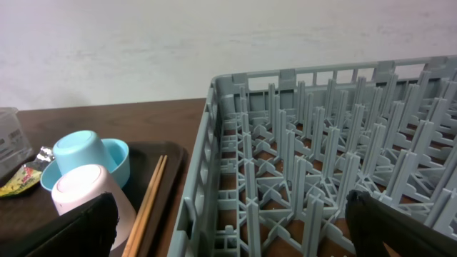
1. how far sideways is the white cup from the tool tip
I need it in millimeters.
147 mm left
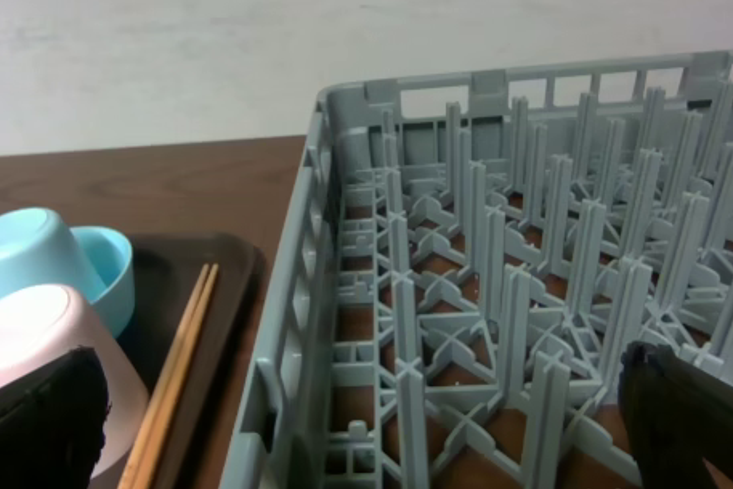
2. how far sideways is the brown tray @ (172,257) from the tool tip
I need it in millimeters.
148 mm left
